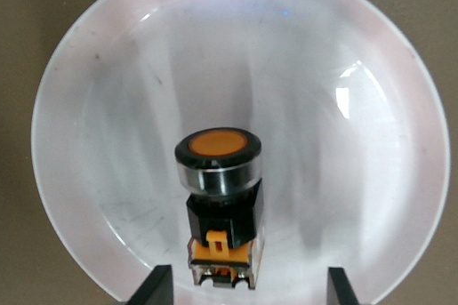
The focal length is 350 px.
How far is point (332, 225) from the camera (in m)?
0.17
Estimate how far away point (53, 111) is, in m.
0.15
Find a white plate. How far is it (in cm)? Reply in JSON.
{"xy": [258, 44], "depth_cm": 14.5}
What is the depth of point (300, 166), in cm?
16.5
